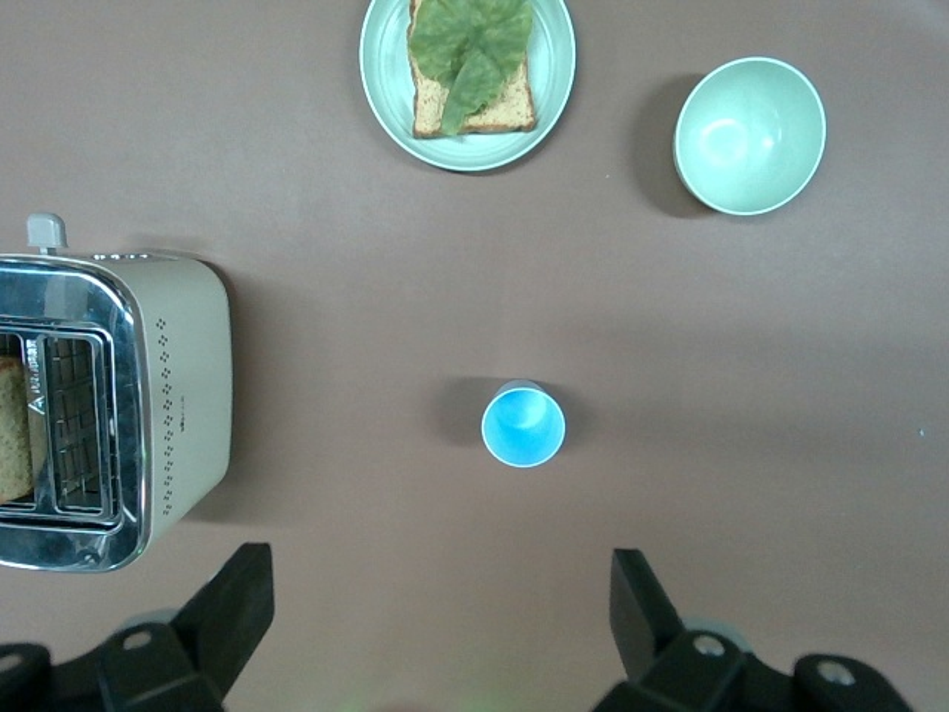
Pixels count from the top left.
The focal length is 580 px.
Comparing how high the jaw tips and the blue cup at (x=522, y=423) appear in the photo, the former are lower.
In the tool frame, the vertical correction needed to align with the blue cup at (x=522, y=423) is 39 millimeters down.
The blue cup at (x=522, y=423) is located 436 millimeters from the end effector's fingertips.
